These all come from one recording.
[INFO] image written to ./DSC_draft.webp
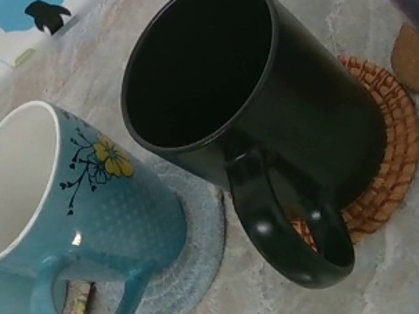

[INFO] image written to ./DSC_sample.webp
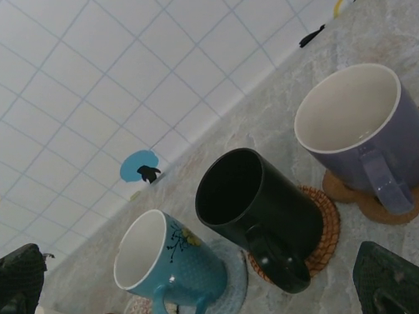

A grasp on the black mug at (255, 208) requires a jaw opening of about 7.3 cm.
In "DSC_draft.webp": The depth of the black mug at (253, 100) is 18.7 cm.
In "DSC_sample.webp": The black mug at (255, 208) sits 26.0 cm from the camera.
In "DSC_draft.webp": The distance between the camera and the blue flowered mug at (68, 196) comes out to 23.9 cm.
